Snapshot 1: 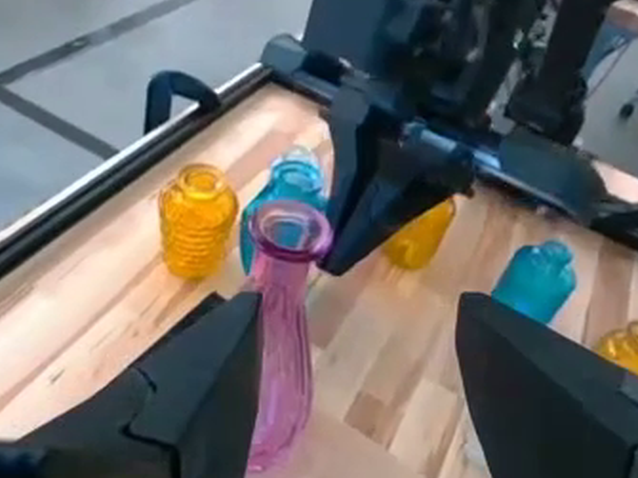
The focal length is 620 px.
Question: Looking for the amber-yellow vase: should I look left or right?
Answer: left

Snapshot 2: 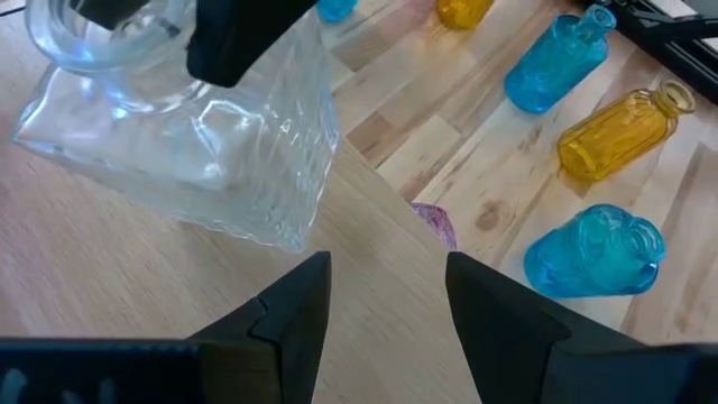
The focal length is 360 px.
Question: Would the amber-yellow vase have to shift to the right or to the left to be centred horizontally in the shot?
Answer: left

